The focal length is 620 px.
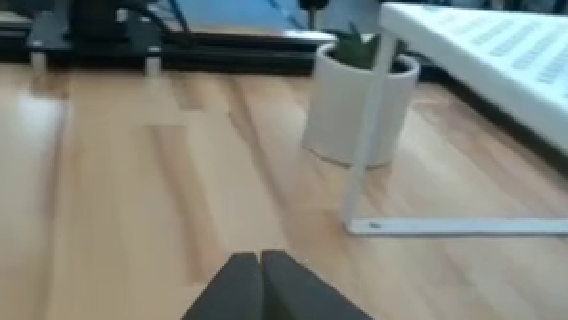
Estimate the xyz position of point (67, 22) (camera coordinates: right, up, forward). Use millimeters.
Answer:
(-209, 133, 581)

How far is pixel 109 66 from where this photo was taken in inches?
22.84

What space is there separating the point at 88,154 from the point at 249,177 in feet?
0.37

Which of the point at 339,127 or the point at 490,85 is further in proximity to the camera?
the point at 339,127

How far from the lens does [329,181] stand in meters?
0.45

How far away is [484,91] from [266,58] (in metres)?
0.40

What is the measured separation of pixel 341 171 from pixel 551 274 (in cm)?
15.2

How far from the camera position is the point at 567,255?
1.341ft

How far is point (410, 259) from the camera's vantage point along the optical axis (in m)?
0.37

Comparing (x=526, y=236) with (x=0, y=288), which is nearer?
(x=0, y=288)

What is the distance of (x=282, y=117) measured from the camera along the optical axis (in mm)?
537

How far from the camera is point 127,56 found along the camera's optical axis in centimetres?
57.5

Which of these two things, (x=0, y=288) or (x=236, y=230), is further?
(x=236, y=230)

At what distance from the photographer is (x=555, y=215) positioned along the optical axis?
45.4cm

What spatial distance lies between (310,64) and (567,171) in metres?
0.26

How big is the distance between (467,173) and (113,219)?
276mm

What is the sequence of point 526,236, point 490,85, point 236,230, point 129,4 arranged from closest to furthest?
point 490,85
point 236,230
point 526,236
point 129,4

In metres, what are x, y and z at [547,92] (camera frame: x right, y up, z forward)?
(0.091, 0.023, 0.231)

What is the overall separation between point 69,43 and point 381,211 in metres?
0.33

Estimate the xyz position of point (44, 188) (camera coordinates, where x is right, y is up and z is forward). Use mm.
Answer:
(-150, -18, 374)

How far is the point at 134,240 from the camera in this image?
343mm

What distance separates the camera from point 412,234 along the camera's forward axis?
1.316 feet

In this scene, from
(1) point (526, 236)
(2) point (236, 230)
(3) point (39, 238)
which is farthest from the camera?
(1) point (526, 236)
